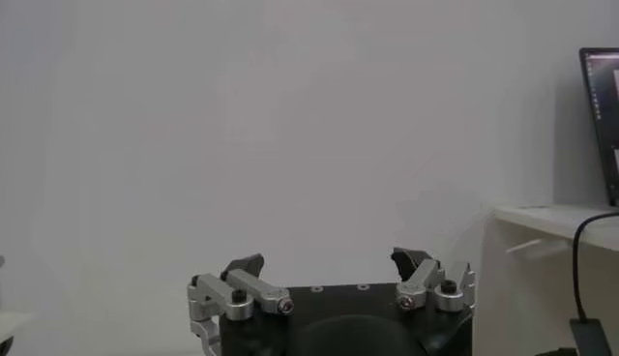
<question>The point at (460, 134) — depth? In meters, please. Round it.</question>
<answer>0.48 m.</answer>
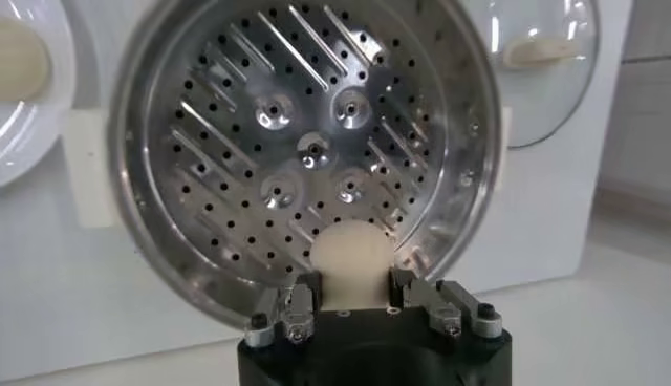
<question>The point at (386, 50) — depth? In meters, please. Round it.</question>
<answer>0.31 m.</answer>
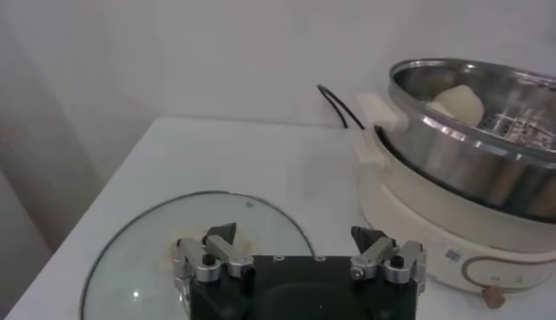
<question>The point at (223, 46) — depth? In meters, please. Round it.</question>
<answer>0.59 m.</answer>
